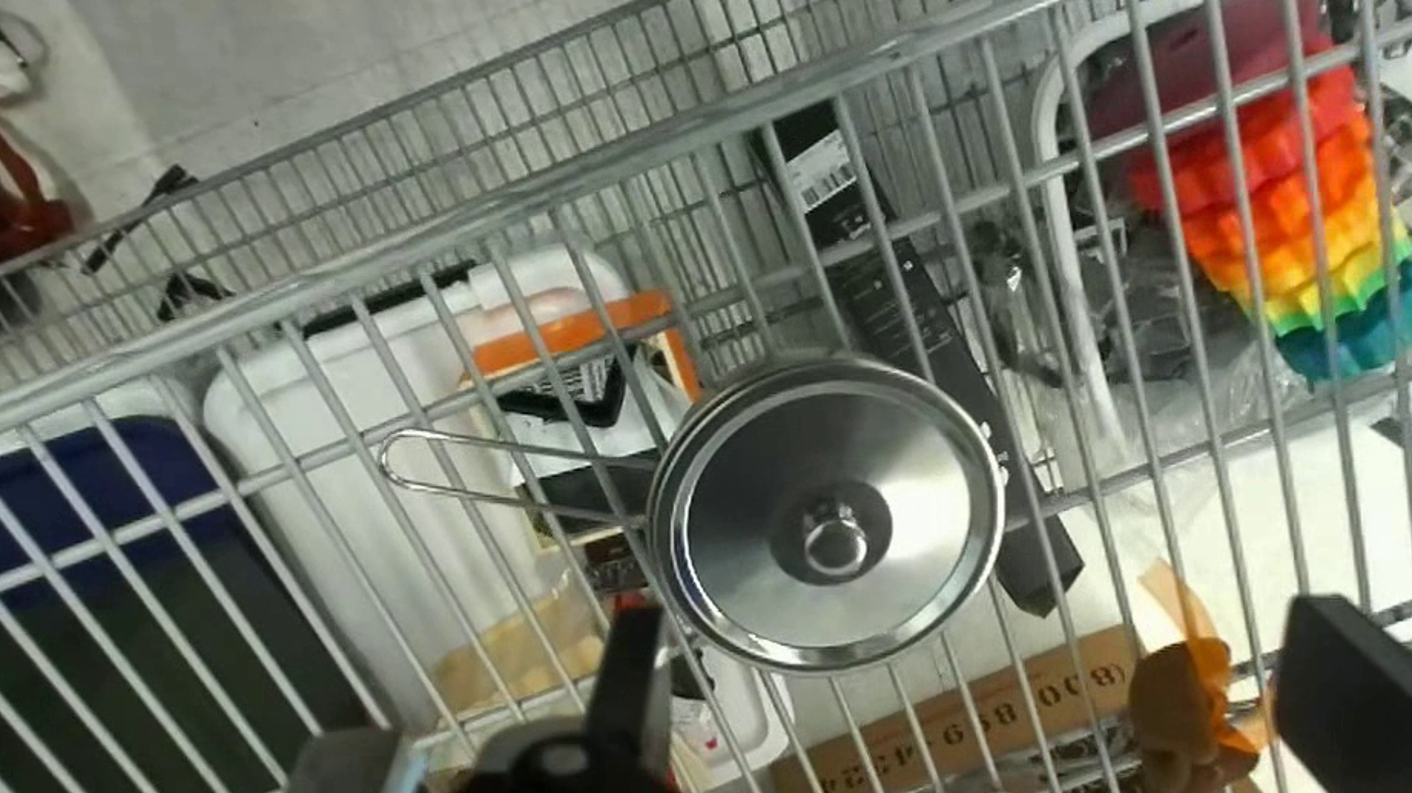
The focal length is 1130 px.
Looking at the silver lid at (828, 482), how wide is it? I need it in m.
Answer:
0.096 metres.
